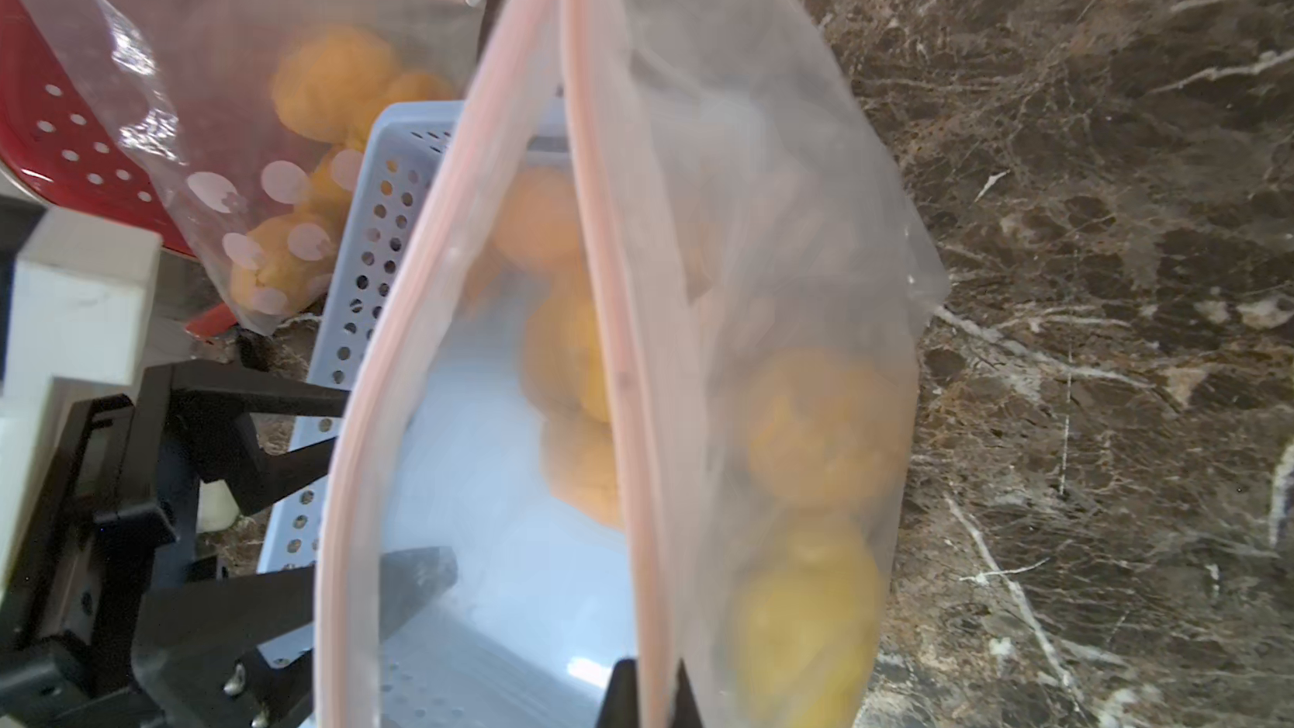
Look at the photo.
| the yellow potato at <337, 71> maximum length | 0.082 m |
